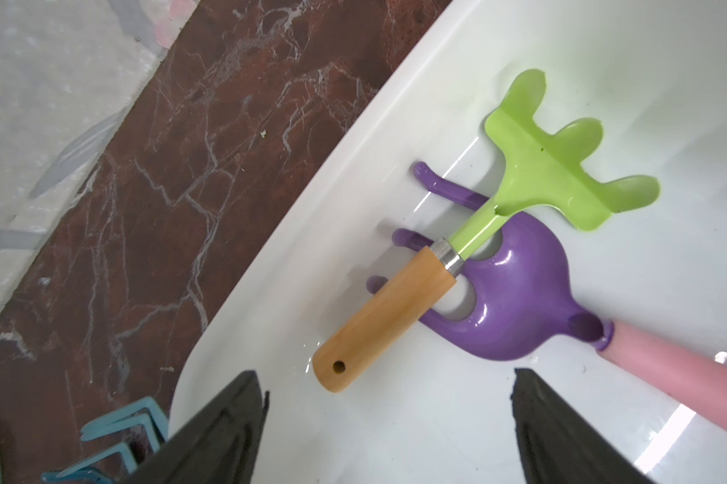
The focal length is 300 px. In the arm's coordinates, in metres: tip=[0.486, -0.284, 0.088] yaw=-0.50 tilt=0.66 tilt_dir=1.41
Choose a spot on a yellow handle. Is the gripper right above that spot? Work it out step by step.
Yellow handle: pixel (409, 294)
Going straight down, the gripper lands at: (418, 335)
Gap right in the picture ≈ 0.001 m
Gap up in the picture ≈ 0.022 m
Picture right, in the arm's axes = (cos(yaw), sin(yaw)) = (cos(-0.50), sin(-0.50)) = (0.878, -0.479)
Picture up, in the arm's axes = (-sin(yaw), cos(yaw)) = (0.479, 0.878)
Move = gap right * picture right + gap up * picture up = 0.001 * (0.878, -0.479) + 0.022 * (0.479, 0.878) = (0.011, 0.019) m
Target = tip + move = (0.486, -0.284) + (0.011, 0.019) = (0.497, -0.265) m
Length of the move = sqrt(0.011^2 + 0.019^2) = 0.022 m
Lined up (within 0.02 m)? 0.022 >= 0.02, so no
